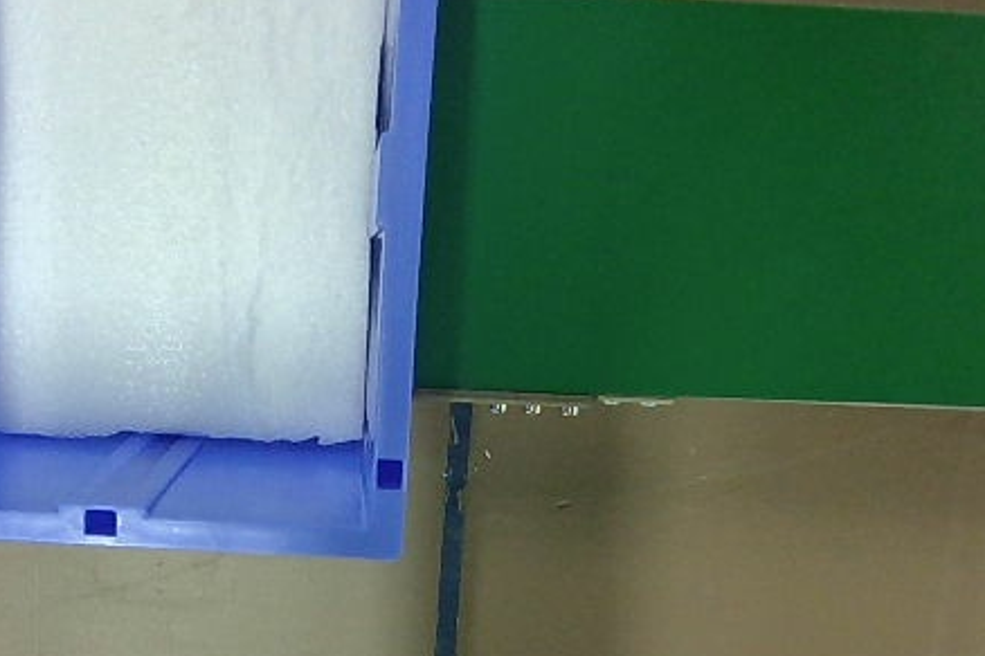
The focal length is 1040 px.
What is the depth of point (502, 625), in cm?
49.8
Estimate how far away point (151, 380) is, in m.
0.44
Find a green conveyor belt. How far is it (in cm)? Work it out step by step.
Position in the image: (698, 196)
Edge pixels: (741, 397), (752, 6)
Apparent span = √((752 - 741)² + (397 - 6)²) = 391 px
True span ≈ 14.6 cm
Depth = focal length × true span / apparent span = 1040 × 14.6 / 391 = 38.8 cm
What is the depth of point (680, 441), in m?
0.48
